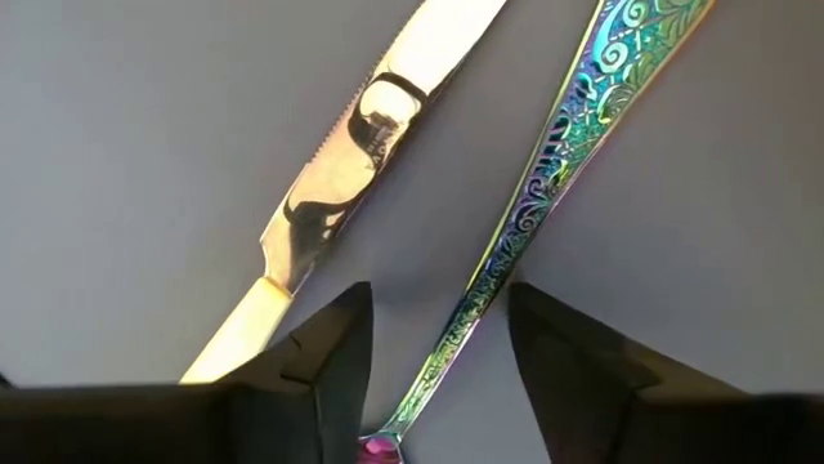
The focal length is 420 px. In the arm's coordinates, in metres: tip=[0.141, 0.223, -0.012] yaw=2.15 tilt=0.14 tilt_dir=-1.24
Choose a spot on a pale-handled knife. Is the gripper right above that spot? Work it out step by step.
Pale-handled knife: pixel (348, 142)
Going straight down, the gripper lands at: (451, 301)
Offset right in the image: about -0.025 m
Offset up in the image: about 0.040 m
Image right, in the arm's axes = (cos(yaw), sin(yaw)) = (cos(2.15), sin(2.15)) = (-0.547, 0.837)
Image up, in the arm's axes = (-sin(yaw), cos(yaw)) = (-0.837, -0.547)
Move = offset right * image right + offset up * image up = -0.025 * (-0.547, 0.837) + 0.040 * (-0.837, -0.547) = (-0.020, -0.043) m
Target = tip + move = (0.141, 0.223) + (-0.020, -0.043) = (0.121, 0.180) m
Length of the move = sqrt((-0.020)^2 + (-0.043)^2) = 0.047 m
Lined up (within 0.02 m)? 0.047 >= 0.02, so no
